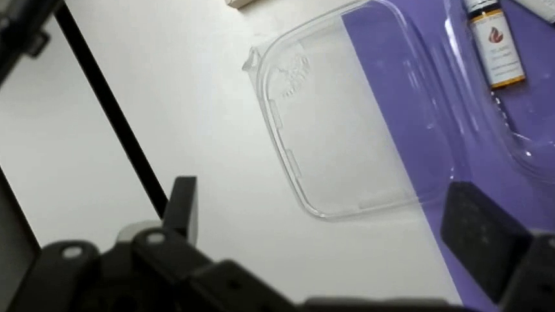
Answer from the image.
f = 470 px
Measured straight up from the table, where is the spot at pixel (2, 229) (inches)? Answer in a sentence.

The spot at pixel (2, 229) is 0.7in above the table.

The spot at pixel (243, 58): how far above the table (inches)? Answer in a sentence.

Measured up from the table, the spot at pixel (243, 58) is at 0.0in.

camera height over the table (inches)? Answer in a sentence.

The lens's height over the table is 16.8in.

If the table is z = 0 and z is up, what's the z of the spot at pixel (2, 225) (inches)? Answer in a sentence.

Measured up from the table, the spot at pixel (2, 225) is at 0.7in.

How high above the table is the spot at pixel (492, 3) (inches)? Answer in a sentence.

The spot at pixel (492, 3) is 0.7in above the table.

